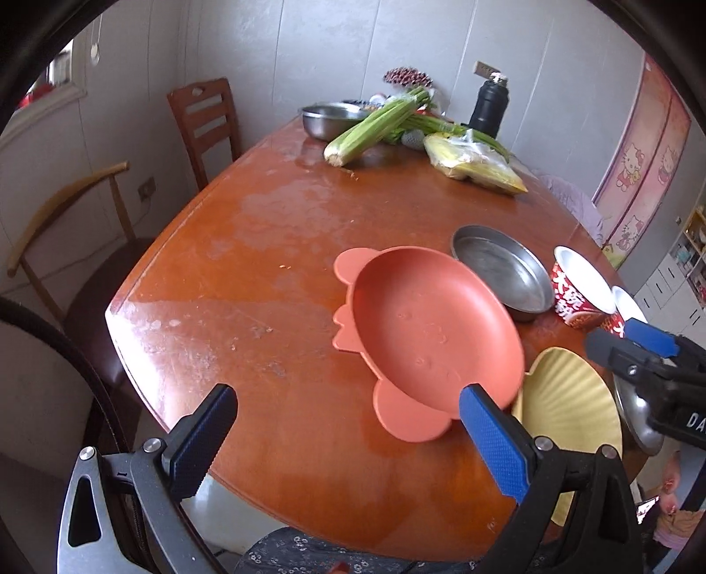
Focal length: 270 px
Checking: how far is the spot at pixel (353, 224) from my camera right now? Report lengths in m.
0.298 metres
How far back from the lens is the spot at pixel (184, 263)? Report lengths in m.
0.227 metres
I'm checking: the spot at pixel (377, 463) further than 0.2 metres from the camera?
No
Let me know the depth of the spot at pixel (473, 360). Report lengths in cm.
19.6 centimetres
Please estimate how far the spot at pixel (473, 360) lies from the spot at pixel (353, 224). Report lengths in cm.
19.4 centimetres
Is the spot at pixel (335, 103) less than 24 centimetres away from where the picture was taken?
No
